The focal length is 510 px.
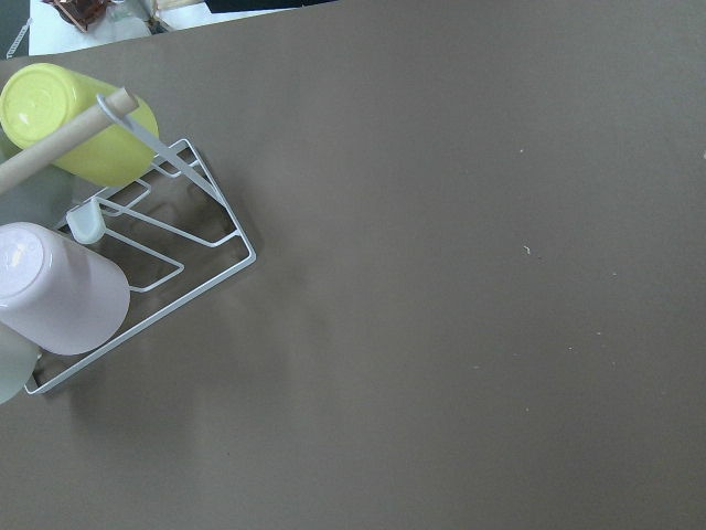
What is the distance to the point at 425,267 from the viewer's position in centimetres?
43.0

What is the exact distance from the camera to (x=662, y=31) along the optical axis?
1.453 feet

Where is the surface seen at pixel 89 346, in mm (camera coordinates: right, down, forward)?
(-185, 55, 360)

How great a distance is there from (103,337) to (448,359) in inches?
10.23

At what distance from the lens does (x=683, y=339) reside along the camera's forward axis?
0.396 metres

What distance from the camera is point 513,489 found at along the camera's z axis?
0.390m

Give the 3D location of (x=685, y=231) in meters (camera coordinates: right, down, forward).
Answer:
(0.266, -0.029, 0.410)

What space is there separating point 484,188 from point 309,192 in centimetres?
15.2

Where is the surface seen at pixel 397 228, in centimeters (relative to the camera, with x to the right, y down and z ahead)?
(3.8, -3.4, 43.9)

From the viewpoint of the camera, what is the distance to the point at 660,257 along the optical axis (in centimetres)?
40.9

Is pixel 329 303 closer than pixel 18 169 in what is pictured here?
No

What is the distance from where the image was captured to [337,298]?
1.424ft

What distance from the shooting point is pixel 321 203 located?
0.451m

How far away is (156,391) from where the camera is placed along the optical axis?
0.438 meters

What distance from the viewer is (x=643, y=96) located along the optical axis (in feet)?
1.424

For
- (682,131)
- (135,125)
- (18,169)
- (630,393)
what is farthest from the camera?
(682,131)

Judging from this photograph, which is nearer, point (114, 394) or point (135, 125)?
point (135, 125)

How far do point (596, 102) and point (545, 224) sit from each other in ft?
0.386

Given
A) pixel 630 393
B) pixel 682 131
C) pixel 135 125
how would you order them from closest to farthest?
pixel 135 125, pixel 630 393, pixel 682 131

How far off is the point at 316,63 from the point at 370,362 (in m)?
0.277

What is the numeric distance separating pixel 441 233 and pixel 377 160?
8.6 centimetres

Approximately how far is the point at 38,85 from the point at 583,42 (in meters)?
0.427

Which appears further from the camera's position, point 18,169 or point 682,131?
point 682,131
